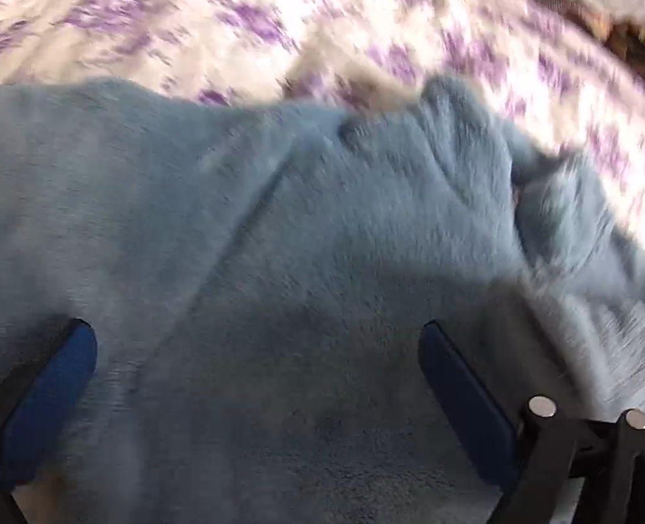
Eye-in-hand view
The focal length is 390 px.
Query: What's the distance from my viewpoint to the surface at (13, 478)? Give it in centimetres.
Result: Roughly 5.1cm.
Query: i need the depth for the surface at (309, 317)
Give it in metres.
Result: Depth: 0.133m.
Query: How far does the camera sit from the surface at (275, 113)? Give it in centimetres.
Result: Looks like 15.8cm.
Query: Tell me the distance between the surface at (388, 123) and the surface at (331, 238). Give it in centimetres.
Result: Looks like 6.5cm.
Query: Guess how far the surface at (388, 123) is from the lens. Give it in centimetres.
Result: I'd say 17.3cm.
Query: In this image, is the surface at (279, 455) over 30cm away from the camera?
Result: no
